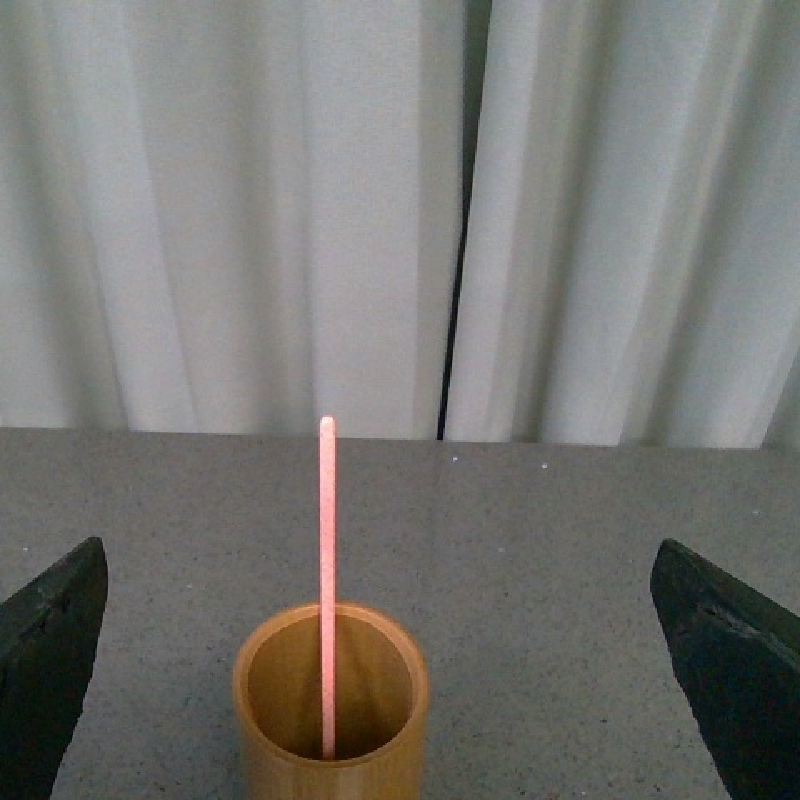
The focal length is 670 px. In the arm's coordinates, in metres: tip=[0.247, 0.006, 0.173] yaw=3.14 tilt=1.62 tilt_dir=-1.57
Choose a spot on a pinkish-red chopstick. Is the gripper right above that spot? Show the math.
Pinkish-red chopstick: pixel (329, 429)
Where the gripper would land: below the picture
Gap right in the picture ≈ -0.003 m
Gap up in the picture ≈ 0.176 m
Picture right, in the arm's axes = (cos(yaw), sin(yaw)) = (cos(3.14), sin(3.14)) = (-1.000, 0.002)
Picture up, in the arm's axes = (-sin(yaw), cos(yaw)) = (-0.002, -1.000)
Move = gap right · picture right + gap up · picture up = -0.003 · (-1.000, 0.002) + 0.176 · (-0.002, -1.000) = (0.003, -0.176) m
Goal = tip + move = (0.247, 0.006) + (0.003, -0.176) = (0.250, -0.170) m
Distance to move = √(0.003² + (-0.176)²) = 0.176 m
Lined up (within 0.02 m)? 0.176 ≥ 0.02, so no
